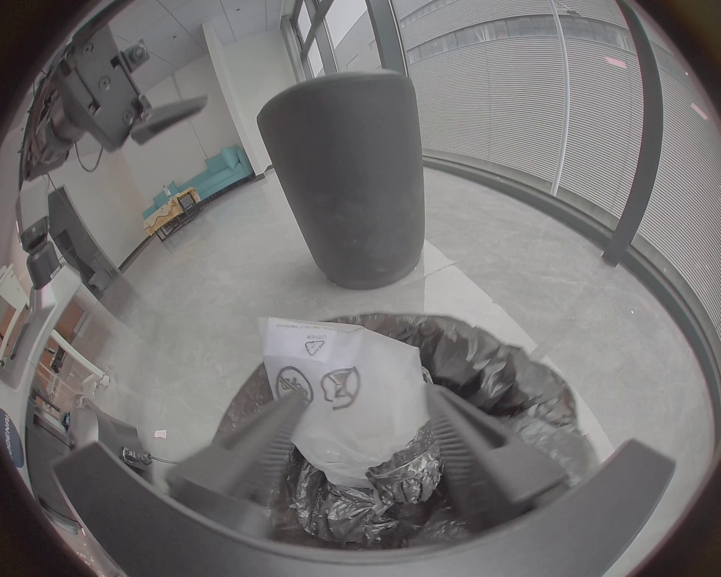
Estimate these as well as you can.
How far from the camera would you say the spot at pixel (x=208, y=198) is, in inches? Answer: approx. 106 inches
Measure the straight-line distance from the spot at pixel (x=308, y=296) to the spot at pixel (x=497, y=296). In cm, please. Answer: approx. 49 centimetres
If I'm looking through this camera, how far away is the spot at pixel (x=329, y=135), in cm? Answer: approx. 24 centimetres
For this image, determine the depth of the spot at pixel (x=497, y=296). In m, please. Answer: approx. 0.40 metres
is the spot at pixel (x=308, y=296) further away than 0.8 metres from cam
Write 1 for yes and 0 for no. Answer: 0
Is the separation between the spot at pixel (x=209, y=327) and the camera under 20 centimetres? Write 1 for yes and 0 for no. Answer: 0
